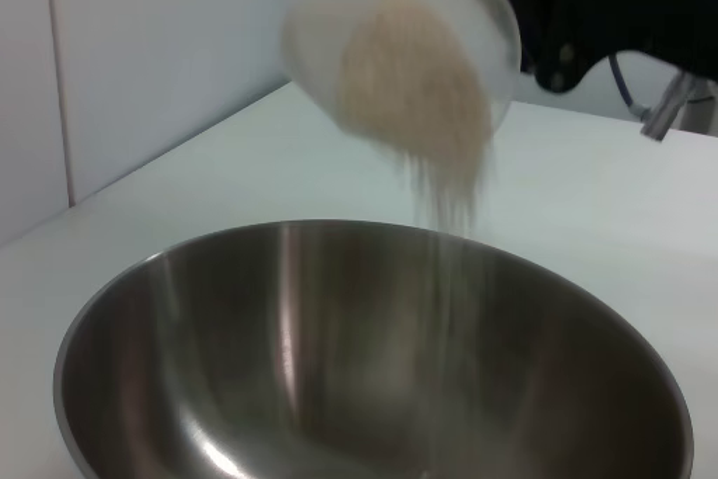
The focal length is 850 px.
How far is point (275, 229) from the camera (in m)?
0.40
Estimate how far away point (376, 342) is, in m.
0.41
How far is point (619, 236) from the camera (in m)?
0.59
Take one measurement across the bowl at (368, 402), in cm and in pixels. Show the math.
True span ≈ 20.8 cm
Edge pixels: (55, 409), (686, 409)
Apparent span = 686 - 55 = 631 px
